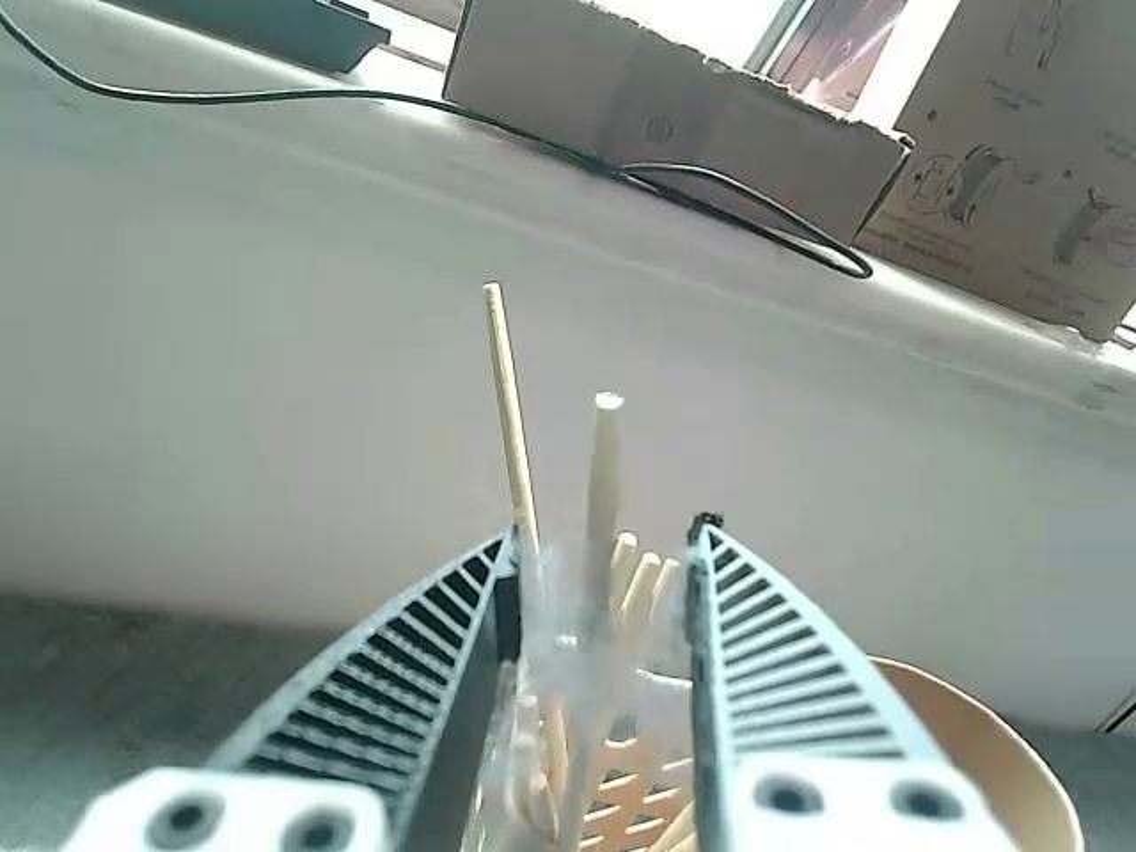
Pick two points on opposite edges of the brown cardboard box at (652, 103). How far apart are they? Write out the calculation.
Real size ≈ 18.1 cm
Edges: (460, 29), (883, 193)
Apparent size = √((883 − 460)² + (193 − 29)²) = 454 px
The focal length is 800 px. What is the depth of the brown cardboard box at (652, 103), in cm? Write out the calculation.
Distance = focal length × real size / apparent size = 800 × 18.1 / 454 = 31.9 cm
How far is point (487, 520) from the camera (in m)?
0.42
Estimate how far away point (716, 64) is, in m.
0.30
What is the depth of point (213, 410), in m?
0.36
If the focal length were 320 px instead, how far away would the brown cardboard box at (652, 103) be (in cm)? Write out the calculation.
Distance = focal length × real size / apparent size = 320 × 18.1 / 454 = 12.8 cm
